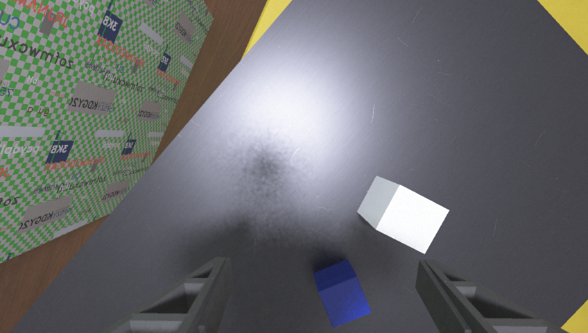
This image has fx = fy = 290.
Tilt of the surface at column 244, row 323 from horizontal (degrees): 0 degrees
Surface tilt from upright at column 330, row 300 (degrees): 90 degrees
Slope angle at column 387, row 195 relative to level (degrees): 90 degrees
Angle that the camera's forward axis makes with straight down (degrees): 7 degrees
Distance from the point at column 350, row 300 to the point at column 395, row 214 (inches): 3.1 in
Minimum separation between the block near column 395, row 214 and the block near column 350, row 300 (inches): 1.6 in
